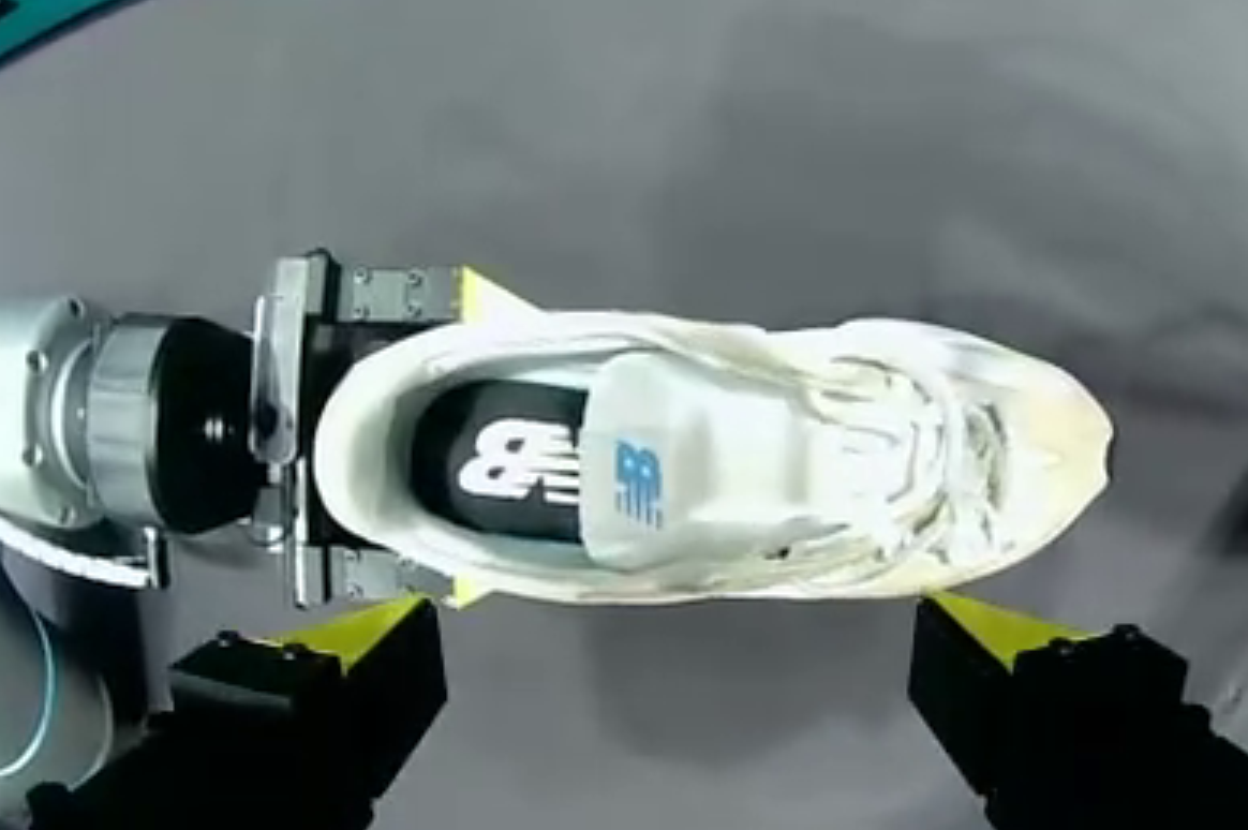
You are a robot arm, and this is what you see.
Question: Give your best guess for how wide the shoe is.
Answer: 8.1 cm.

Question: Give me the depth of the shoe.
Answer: 20.1 cm.

